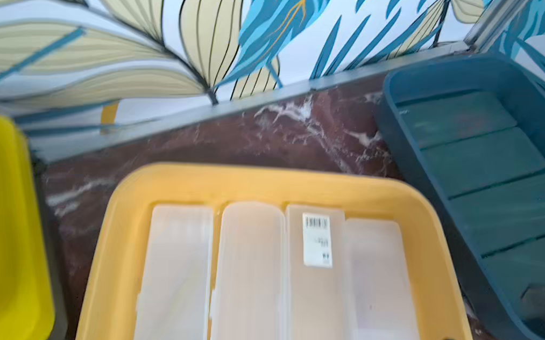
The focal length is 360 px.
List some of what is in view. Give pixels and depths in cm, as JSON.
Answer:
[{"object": "blue tray", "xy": [460, 242], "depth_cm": 40.9}]

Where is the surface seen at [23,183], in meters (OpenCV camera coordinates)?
(-0.189, 0.009, 0.264)

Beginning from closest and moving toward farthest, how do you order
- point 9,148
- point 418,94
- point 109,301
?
point 9,148, point 109,301, point 418,94

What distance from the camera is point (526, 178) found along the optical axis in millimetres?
517

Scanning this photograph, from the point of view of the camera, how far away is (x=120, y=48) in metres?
0.39

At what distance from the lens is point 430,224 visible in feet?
1.35

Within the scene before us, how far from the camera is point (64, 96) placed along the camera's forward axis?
1.345 ft

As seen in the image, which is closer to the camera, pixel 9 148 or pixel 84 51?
pixel 9 148

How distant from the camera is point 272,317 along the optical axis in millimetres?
372

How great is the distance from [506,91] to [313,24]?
32.0 cm

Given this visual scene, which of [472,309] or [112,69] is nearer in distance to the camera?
[112,69]

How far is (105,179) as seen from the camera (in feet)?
1.43

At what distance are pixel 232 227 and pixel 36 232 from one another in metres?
0.20

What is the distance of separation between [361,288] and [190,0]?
0.35 metres

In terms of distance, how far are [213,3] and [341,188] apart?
0.25 metres

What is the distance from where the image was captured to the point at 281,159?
49.4 cm

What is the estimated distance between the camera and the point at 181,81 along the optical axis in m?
0.47

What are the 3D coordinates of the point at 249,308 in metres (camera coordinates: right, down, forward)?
(-0.025, 0.130, 0.372)
